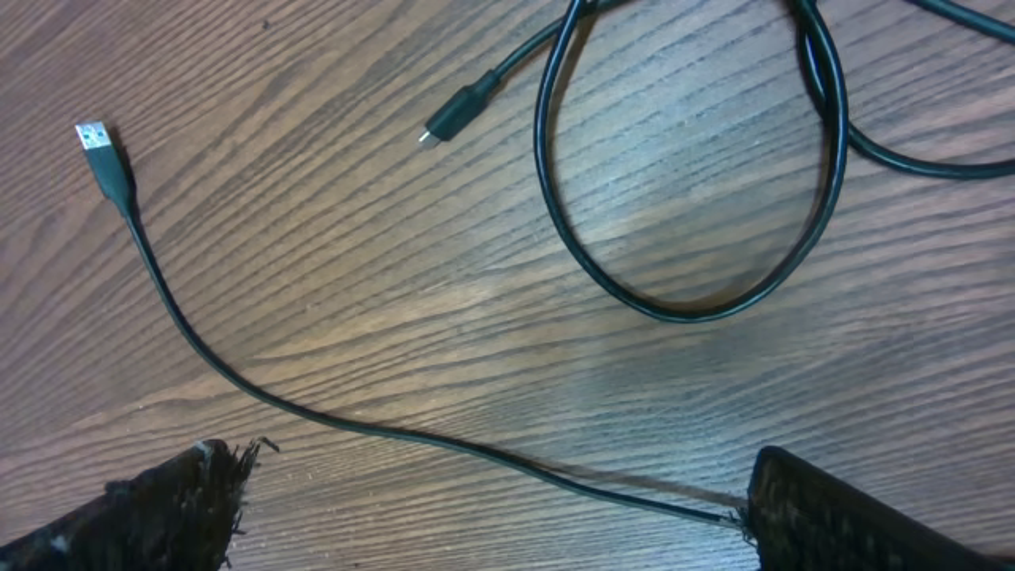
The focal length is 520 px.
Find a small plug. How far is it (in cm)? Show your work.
Position in the image: (463, 108)
Edges: (421, 147), (498, 76)
Apparent size = sqrt((498 - 421)^2 + (147 - 76)^2) = 105 px
Actual size: about 4.5 cm
Distance = focal length * actual size / apparent size = 520 * 4.5 / 105 = 22.3 cm
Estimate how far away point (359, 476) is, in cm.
25.2
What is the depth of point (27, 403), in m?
0.32
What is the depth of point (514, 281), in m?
0.22
